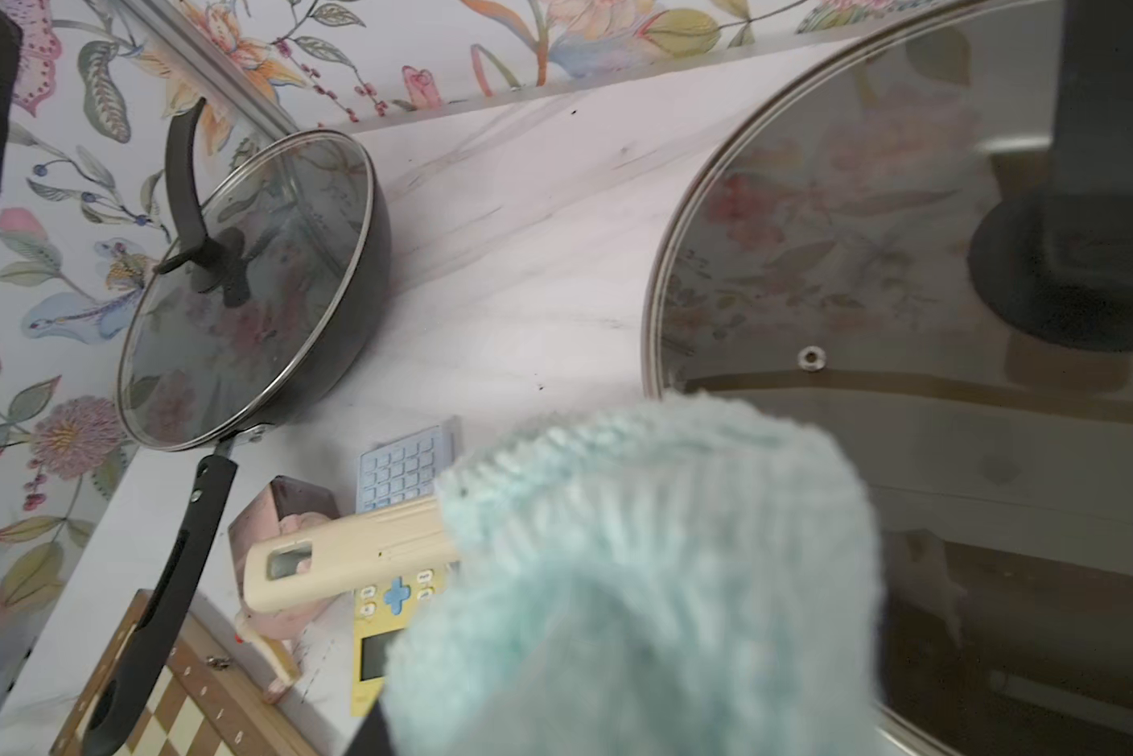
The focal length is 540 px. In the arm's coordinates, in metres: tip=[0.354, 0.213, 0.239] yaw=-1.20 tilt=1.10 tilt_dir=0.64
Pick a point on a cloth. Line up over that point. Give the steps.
Cloth: at (628, 679)
Going straight down, the gripper lands at: (741, 681)
Offset right in the picture ≈ 0.023 m (measured parallel to the ground, though from here the point appears left of the landing spot)
Offset up in the picture ≈ -0.006 m
Picture right, in the arm's axes = (cos(yaw), sin(yaw)) = (cos(-1.20), sin(-1.20)) = (0.362, -0.932)
Picture up, in the arm's axes = (-sin(yaw), cos(yaw)) = (0.932, 0.362)
Move = offset right × picture right + offset up × picture up = 0.023 × (0.362, -0.932) + (-0.006) × (0.932, 0.362) = (0.003, -0.024) m
Goal = tip + move = (0.354, 0.213) + (0.003, -0.024) = (0.357, 0.189) m
Distance to move = √(0.003² + (-0.024)²) = 0.024 m
Lined up to begin with (within 0.02 m)? 0.024 ≥ 0.02, so no
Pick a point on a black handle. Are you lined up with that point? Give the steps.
Black handle: at (119, 706)
Going straight down, the gripper lands at: (741, 681)
Offset right in the picture ≈ -0.296 m
Offset up in the picture ≈ -0.014 m
Picture right, in the arm's axes = (cos(yaw), sin(yaw)) = (cos(-1.20), sin(-1.20)) = (0.362, -0.932)
Picture up, in the arm's axes = (-sin(yaw), cos(yaw)) = (0.932, 0.362)
Move = offset right × picture right + offset up × picture up = -0.296 × (0.362, -0.932) + (-0.014) × (0.932, 0.362) = (-0.120, 0.271) m
Goal = tip + move = (0.354, 0.213) + (-0.120, 0.271) = (0.234, 0.484) m
Distance to move = √((-0.120)² + 0.271²) = 0.296 m
Lined up (within 0.02 m)? 0.296 ≥ 0.02, so no
